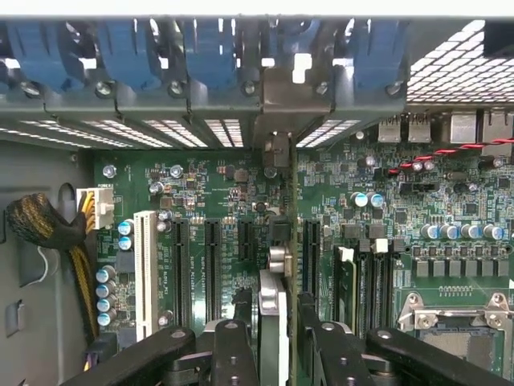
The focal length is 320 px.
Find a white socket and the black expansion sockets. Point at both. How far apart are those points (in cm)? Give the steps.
White socket: at (146, 269), depth ~ 18.6 cm
Black expansion sockets: at (213, 257), depth ~ 19.9 cm
Difference in the image plane ~ 3.8 cm
Depth difference = 19.9 - 18.6 = 1.3 cm
Total distance = sqrt(difference in the image plane**2 + depth difference**2) = sqrt(3.8**2 + 1.3**2) = 4.0 cm
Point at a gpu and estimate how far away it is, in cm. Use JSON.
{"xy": [271, 309], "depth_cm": 13.4}
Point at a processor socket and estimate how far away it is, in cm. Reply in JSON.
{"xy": [458, 330], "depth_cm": 20.2}
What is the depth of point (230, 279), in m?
0.20
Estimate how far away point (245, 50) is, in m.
0.08
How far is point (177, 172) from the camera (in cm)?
19.7
